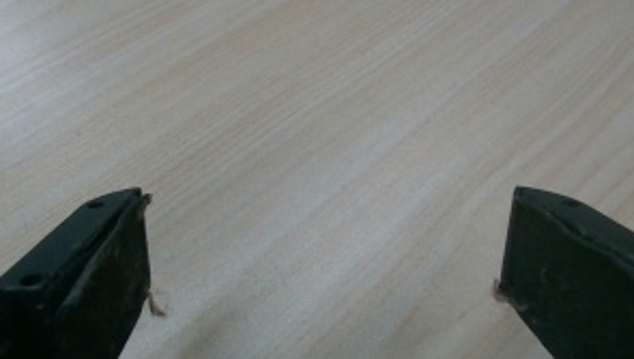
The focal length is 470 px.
I want to know how far pixel 233,134 is from the camera. I need it in millimetres. Roughly is fine. Answer in JSON. -> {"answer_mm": 156}
What distance is pixel 508,304 from the camera at in millimetres? Roughly is fine. Answer in JSON. -> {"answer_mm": 128}
Is pixel 9,259 or is pixel 562,117 the farther one from the camera? Answer in JSON. -> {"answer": "pixel 562,117"}
